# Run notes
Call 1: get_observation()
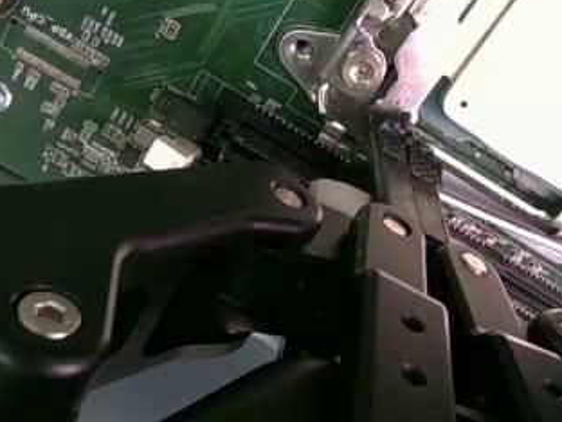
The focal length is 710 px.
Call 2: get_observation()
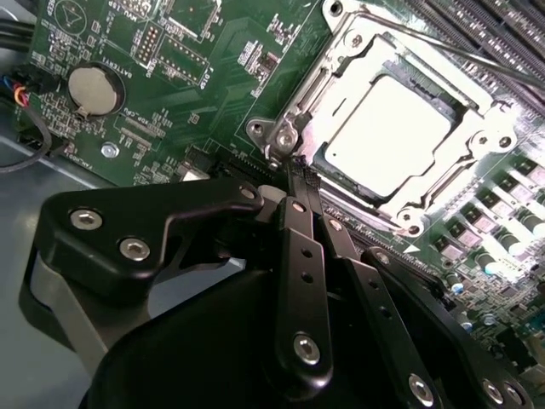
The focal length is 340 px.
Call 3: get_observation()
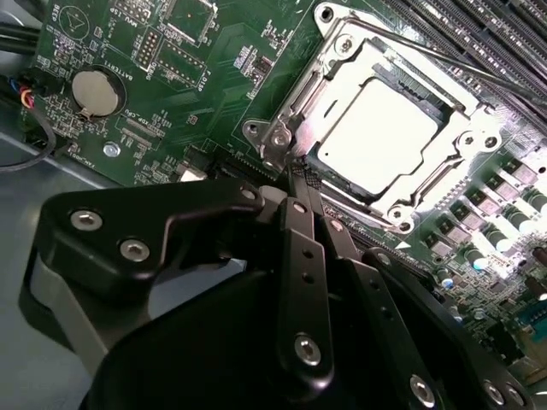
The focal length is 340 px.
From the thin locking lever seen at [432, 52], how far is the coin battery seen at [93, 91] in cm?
Around 14.3 cm, point to point.
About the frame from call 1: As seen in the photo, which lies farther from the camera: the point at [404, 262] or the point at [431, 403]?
My answer is the point at [404, 262].
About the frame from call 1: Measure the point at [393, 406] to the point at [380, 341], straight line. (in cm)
About 1.1 cm, straight-line.
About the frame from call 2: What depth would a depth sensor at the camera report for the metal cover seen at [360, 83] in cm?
Depth: 13.2 cm.
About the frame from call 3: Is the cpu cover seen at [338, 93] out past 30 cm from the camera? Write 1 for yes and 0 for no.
0
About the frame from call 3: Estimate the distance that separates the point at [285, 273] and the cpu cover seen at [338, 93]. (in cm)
Looks like 8.9 cm.
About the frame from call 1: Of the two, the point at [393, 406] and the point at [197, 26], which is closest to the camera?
It's the point at [393, 406].
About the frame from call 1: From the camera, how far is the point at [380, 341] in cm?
About 8.6 cm from the camera.
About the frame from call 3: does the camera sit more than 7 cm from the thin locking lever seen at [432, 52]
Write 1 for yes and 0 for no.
1
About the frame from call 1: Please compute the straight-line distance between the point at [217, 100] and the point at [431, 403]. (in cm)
About 8.9 cm apart.
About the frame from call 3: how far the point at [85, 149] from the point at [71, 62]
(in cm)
I'd say 4.0 cm.
